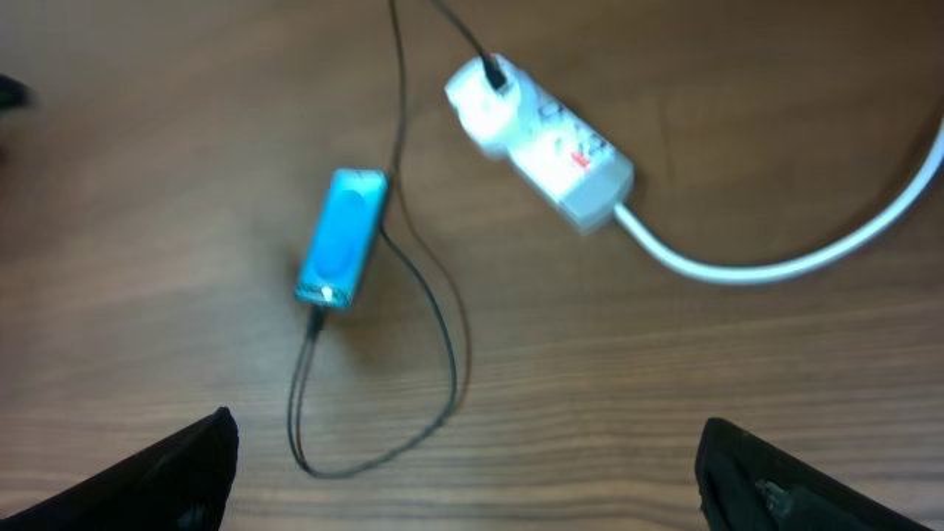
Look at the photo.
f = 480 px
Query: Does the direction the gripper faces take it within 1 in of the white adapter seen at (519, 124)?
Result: No
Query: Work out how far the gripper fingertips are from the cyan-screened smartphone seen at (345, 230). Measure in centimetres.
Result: 41.9 cm from the fingertips.
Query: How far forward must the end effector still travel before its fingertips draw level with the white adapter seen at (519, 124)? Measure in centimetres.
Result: Still 36.1 cm.
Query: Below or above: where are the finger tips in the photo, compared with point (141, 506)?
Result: The finger tips appear above point (141, 506) in the photo.
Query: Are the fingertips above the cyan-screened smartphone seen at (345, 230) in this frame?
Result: No.
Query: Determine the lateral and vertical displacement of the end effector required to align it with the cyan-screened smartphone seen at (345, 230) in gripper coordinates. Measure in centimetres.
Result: Move 12.7 cm left and 10.1 cm down.
